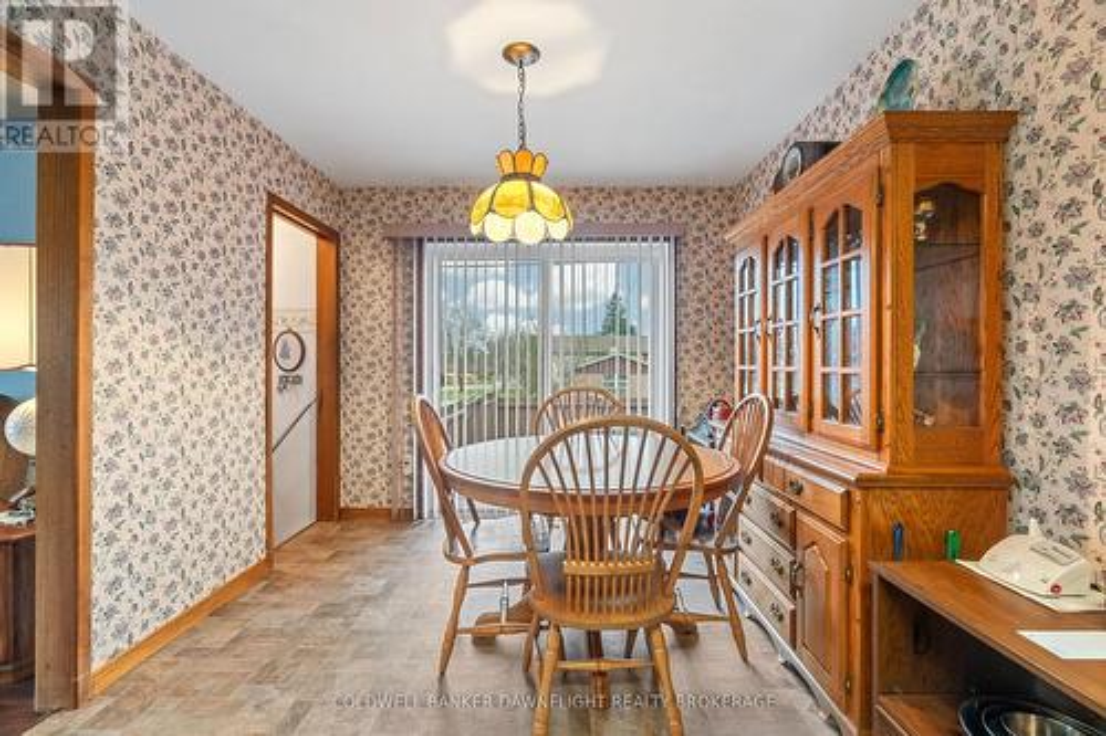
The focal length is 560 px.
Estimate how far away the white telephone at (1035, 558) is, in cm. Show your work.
Opposite edges: (1006, 536), (1086, 595)
Actual span across the line of sight ≈ 24.6 cm
Span in the image = √((1086 - 1006)² + (595 - 536)²) = 99 px
Depth = focal length · actual span / span in the image = 560 · 24.6 / 99 = 139.2 cm
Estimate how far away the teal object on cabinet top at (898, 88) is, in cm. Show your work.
Opposite edges: (903, 59), (900, 111)
Actual span across the line of sight ≈ 20.2 cm
Span in the image = √((903 - 900)² + (111 - 59)²) = 52 px
Depth = focal length · actual span / span in the image = 560 · 20.2 / 52 = 217.5 cm
